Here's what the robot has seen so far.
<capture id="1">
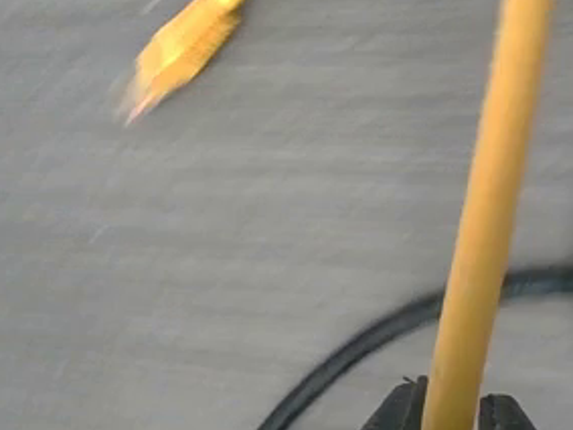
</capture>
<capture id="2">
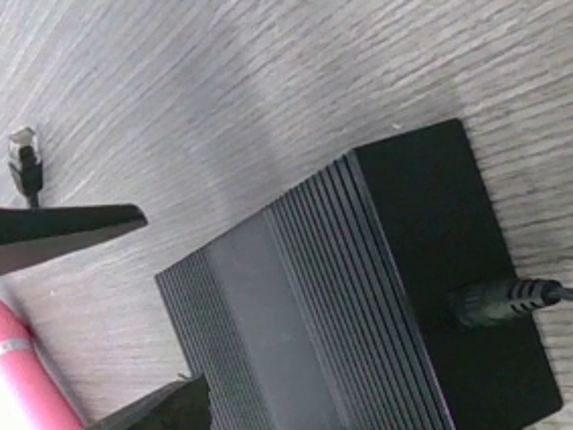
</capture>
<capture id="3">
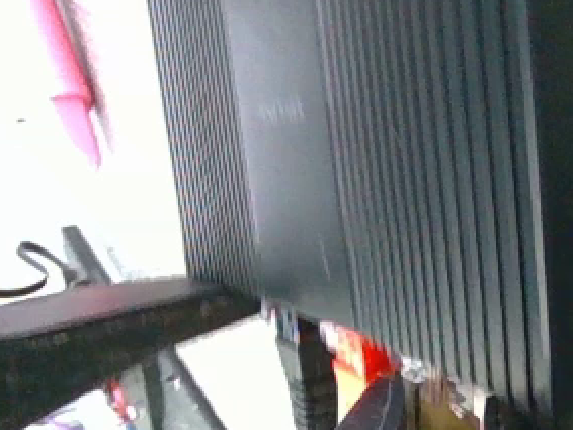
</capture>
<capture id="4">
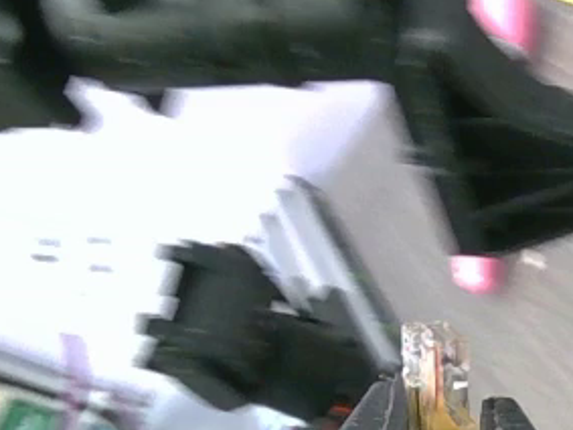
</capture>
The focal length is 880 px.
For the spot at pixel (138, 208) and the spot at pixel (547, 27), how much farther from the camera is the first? approximately 10.3 in
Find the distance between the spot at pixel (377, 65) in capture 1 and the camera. approximately 8.8 in
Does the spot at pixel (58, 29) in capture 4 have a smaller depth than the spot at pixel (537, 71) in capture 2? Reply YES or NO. NO
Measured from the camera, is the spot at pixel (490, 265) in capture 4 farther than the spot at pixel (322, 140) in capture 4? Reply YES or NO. NO
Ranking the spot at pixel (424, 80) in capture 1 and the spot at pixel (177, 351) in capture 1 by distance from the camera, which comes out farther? the spot at pixel (177, 351) in capture 1
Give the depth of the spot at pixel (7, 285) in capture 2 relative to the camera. approximately 25.9 in
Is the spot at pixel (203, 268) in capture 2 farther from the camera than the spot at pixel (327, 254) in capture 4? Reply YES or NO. NO
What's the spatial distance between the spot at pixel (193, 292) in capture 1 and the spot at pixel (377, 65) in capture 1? approximately 3.5 in
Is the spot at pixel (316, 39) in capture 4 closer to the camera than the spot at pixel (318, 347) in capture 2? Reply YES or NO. NO
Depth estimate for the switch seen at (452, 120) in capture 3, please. approximately 3.7 in
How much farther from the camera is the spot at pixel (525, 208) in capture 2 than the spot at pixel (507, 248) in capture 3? 3.4 in
